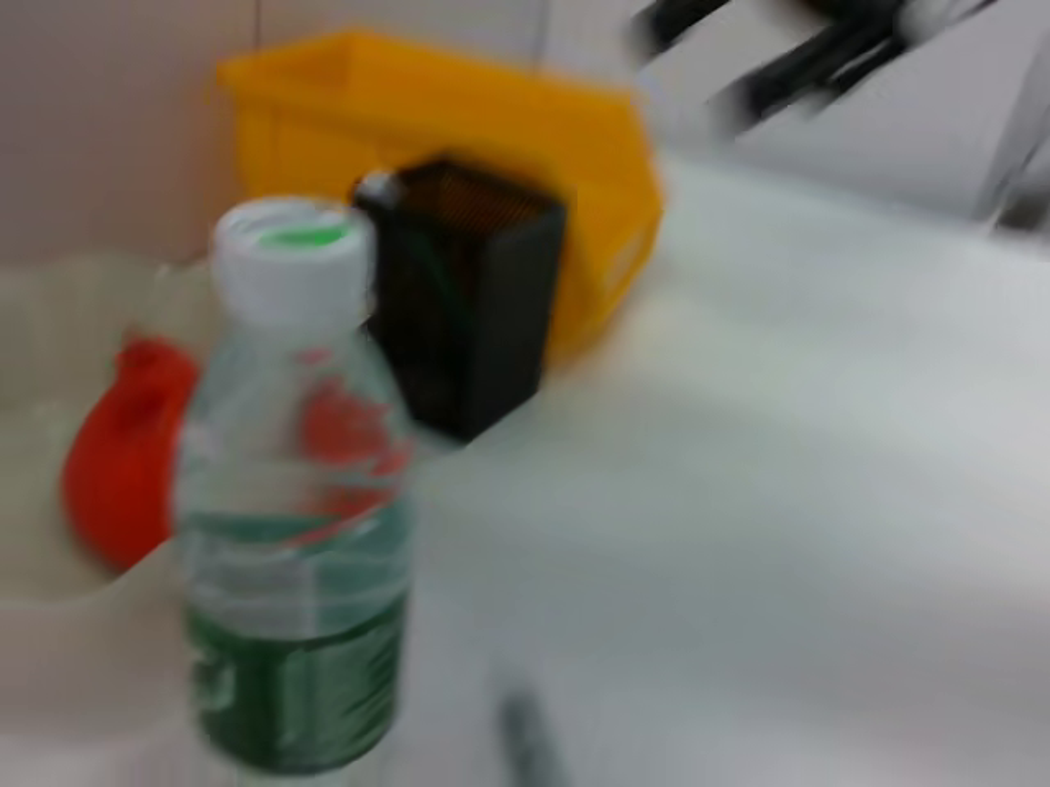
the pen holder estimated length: 0.13 m
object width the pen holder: 0.09 m
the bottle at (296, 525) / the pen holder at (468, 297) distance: 0.21 m
